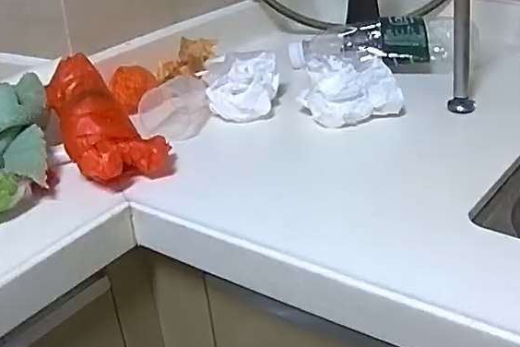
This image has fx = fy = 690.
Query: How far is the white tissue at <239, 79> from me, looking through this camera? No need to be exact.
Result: Approximately 27in.
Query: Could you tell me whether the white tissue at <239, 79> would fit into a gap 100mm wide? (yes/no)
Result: Yes.
